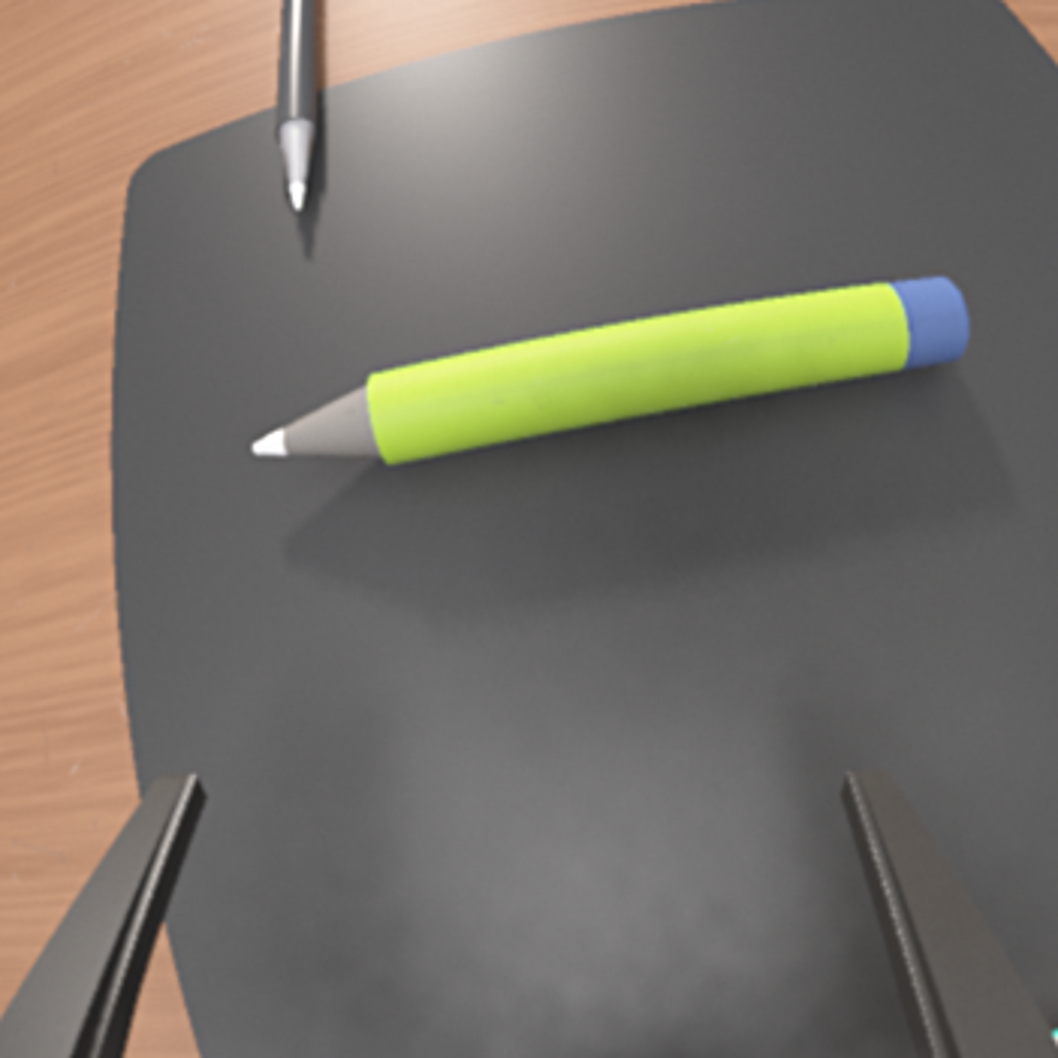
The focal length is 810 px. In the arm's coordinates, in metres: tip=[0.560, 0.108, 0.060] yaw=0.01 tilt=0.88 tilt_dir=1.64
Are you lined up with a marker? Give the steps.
Marker: at (634, 372)
Spot straight below the gripper: (553, 794)
Gap right in the image ≈ 0.016 m
Gap up in the image ≈ 0.069 m
Image right, in the arm's axes = (cos(yaw), sin(yaw)) = (cos(0.01), sin(0.01)) = (1.000, 0.010)
Image up, in the arm's axes = (-sin(yaw), cos(yaw)) = (-0.010, 1.000)
Move = gap right × image right + gap up × image up = 0.016 × (1.000, 0.010) + 0.069 × (-0.010, 1.000) = (0.015, 0.069) m
New position = tip + move = (0.560, 0.108) + (0.015, 0.069) = (0.575, 0.177) m
Distance to move = √(0.015² + 0.069²) = 0.071 m
Lined up (within 0.02 m)? 0.071 ≥ 0.02, so no
